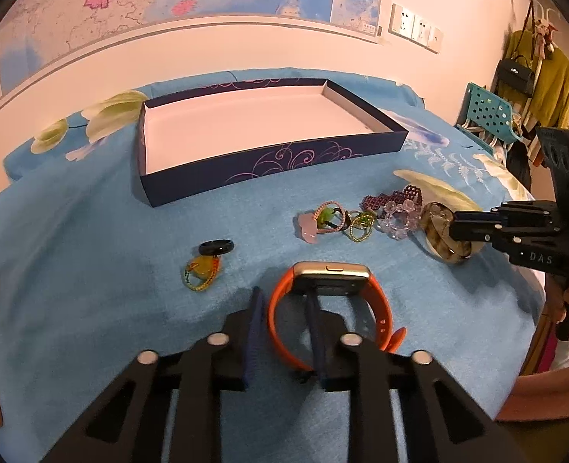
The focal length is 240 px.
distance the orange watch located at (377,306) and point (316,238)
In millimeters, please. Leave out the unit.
62
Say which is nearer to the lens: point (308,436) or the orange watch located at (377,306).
point (308,436)
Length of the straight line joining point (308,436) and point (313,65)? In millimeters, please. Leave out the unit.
538
